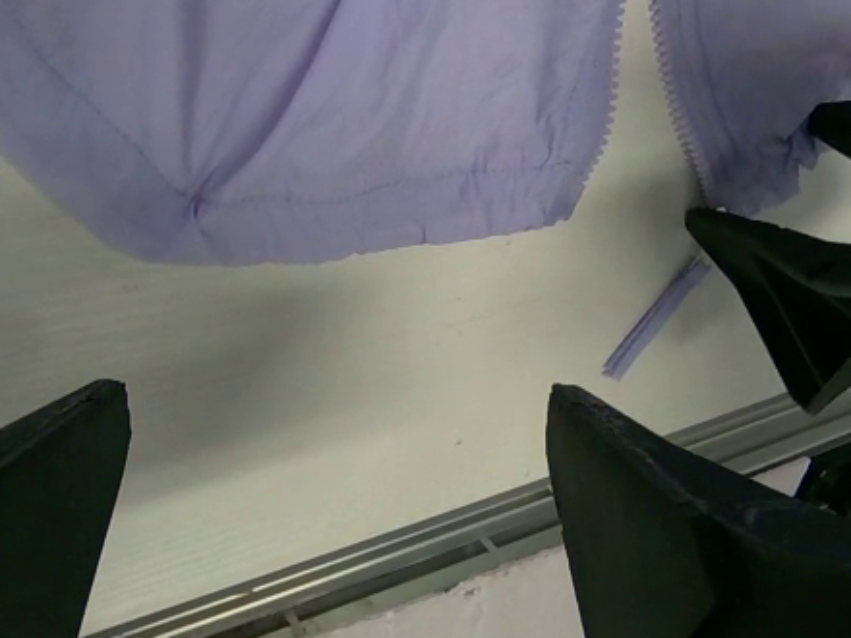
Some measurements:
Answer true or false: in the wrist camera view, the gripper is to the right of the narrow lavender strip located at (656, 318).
false
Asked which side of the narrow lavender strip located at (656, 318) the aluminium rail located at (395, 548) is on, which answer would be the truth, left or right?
left
